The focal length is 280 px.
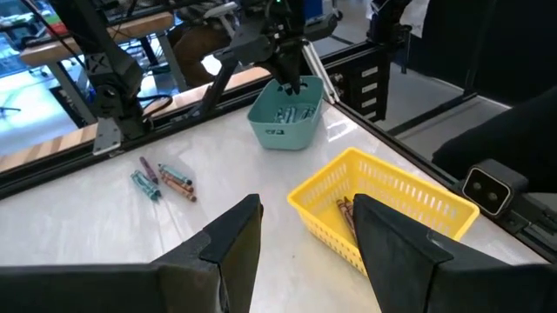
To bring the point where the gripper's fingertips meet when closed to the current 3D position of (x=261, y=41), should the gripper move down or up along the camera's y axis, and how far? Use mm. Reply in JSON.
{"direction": "up", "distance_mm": 169}

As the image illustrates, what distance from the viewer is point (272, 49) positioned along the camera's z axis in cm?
36.9

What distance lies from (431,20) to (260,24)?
6.395 ft

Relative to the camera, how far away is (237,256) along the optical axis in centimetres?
7.2

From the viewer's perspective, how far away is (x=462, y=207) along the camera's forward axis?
0.267 meters

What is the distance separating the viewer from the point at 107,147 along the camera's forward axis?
1.785 feet

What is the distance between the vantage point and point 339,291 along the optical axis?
273 millimetres

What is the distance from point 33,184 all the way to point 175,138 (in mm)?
265

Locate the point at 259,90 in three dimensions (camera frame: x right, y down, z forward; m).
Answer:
(-0.048, -0.153, 0.632)

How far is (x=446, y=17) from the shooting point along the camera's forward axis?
5.739 feet

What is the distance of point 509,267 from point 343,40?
10.019 feet

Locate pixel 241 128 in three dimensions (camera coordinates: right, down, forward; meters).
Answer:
(-0.078, -0.061, 0.555)

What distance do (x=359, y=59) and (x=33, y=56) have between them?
1.599 metres

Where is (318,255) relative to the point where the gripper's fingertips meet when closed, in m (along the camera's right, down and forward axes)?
(0.030, 0.086, 0.199)

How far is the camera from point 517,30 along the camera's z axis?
1.456 m

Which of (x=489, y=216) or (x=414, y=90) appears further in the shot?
(x=414, y=90)

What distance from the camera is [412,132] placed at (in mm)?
1676

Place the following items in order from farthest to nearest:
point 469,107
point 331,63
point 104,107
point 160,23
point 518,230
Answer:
point 469,107, point 160,23, point 331,63, point 104,107, point 518,230

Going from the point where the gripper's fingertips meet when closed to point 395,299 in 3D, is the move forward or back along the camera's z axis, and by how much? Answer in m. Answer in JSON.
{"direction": "back", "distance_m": 0.034}

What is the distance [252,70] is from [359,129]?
0.348m

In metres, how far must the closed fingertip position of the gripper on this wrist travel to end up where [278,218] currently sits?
0.259

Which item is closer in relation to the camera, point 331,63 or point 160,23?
point 331,63

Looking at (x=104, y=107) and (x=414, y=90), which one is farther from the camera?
(x=414, y=90)

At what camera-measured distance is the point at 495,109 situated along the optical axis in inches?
67.62

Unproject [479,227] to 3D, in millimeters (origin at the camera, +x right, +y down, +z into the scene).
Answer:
(215, 74, 303)

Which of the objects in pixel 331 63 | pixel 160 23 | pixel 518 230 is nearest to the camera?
pixel 518 230

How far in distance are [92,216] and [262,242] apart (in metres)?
0.278
